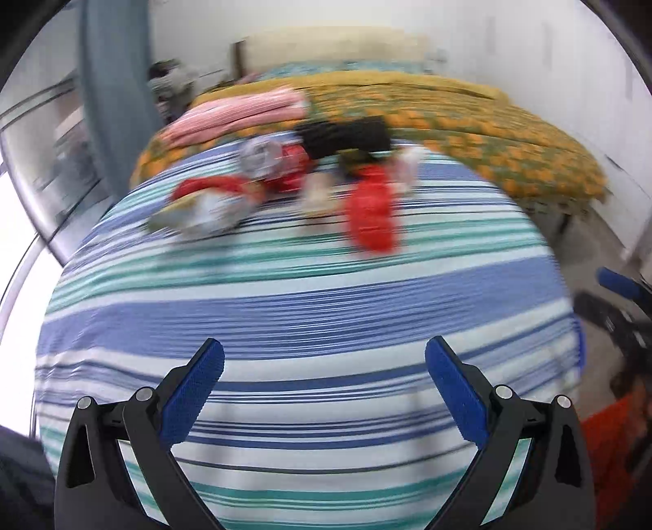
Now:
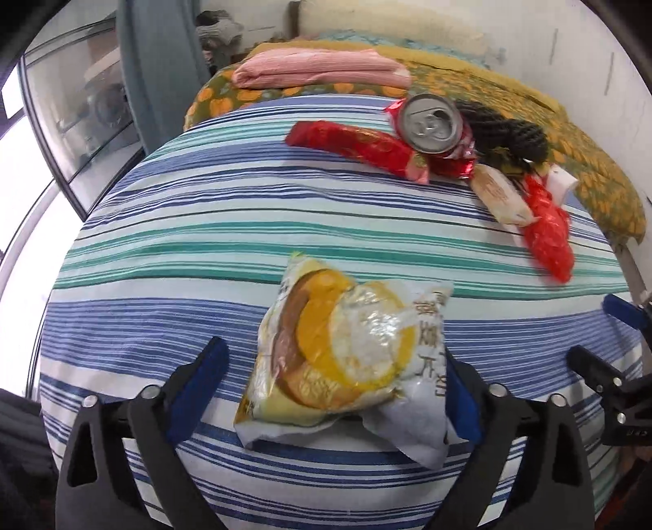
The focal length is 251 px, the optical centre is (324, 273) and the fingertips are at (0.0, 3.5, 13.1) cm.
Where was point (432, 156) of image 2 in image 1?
[264, 181]
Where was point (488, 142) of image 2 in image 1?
[331, 150]
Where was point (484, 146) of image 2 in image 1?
[331, 154]
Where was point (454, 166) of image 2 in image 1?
[285, 183]
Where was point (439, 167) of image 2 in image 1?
[277, 187]
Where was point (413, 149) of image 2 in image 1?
[248, 181]
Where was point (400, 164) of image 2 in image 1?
[238, 196]
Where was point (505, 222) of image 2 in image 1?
[318, 215]
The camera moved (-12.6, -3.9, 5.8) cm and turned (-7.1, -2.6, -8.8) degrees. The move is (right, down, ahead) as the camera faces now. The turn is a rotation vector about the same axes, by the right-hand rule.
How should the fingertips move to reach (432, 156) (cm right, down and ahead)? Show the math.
Match in image 1: (264, 181)
Lens distortion: too large to triangulate
Depth by eye ~ 17.9 cm
Right of the camera ~ 9.0 cm
Down from the camera ~ -9.8 cm
From the fingertips = (right, down, depth) - fingertips = (9.0, -9.8, 17.9) - (0.0, 3.5, 13.1) = (9.0, -13.3, 4.8) cm
Between the fingers? no
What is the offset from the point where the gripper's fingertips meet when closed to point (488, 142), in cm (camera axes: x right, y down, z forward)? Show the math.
Match in image 1: (331, 150)
Lens distortion: too large to triangulate
Depth by eye ~ 18.4 cm
Right of the camera ~ 16.3 cm
Down from the camera ~ -13.0 cm
From the fingertips = (right, down, depth) - fingertips = (16.3, -13.0, 18.4) - (0.0, 3.5, 13.1) = (16.3, -16.5, 5.3) cm
Between the fingers? no
